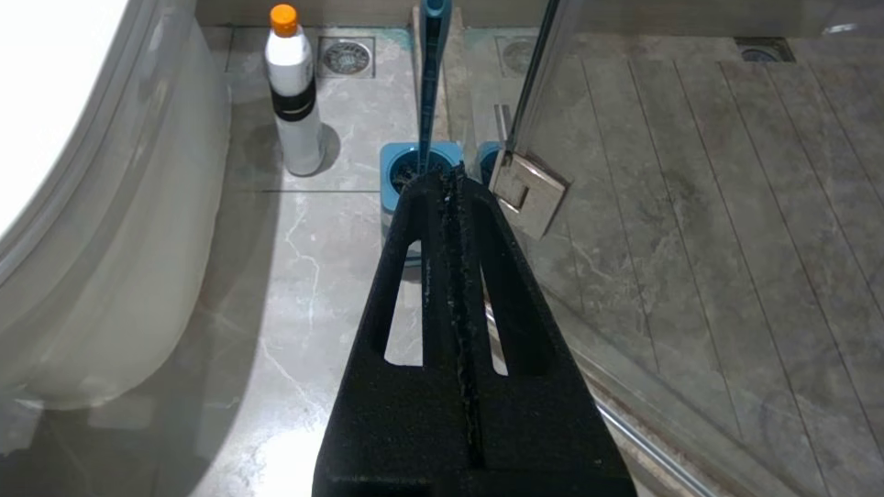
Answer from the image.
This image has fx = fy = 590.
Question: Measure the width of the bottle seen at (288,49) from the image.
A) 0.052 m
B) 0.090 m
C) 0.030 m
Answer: A

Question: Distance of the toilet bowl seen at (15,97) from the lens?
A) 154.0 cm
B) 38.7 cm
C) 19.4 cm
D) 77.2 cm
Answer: B

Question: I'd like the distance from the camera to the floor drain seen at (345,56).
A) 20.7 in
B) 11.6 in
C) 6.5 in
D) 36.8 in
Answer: D

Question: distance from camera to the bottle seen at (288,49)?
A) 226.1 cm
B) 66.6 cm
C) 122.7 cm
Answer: B

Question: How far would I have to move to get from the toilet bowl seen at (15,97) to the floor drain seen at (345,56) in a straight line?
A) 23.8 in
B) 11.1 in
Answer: A

